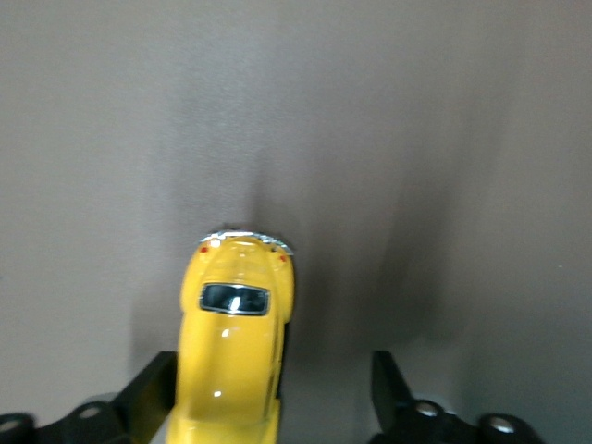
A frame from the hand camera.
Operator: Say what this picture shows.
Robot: A yellow toy car sits on a plain grey surface between two black gripper fingers.
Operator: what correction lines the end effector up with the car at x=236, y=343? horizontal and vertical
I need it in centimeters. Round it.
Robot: left 1, up 2
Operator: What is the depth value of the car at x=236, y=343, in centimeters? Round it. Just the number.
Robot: 13
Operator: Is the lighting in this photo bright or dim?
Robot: The lighting is fairly dim, with soft shadows across the grey surface.
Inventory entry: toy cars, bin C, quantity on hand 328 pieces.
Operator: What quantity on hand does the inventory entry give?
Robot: 328 pieces
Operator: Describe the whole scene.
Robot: A shiny yellow toy car with a dark window and a silver bumper sits on a plain grey surface, partly cut off by the bottom edge of the photo. Black gripper fingers with metal screws reach in at the lower left and lower right, with the car next to the left one. Soft dark shadows fall across the surface, and the rest of it looks empty.
